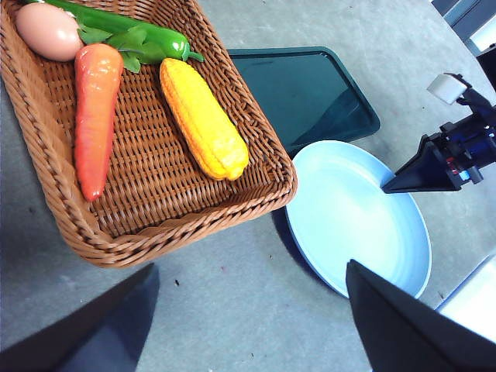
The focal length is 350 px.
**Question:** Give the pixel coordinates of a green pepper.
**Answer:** 132,32

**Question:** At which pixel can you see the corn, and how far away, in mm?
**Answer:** 203,121, 314 mm

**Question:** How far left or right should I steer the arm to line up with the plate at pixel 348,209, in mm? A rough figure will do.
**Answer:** right 112 mm

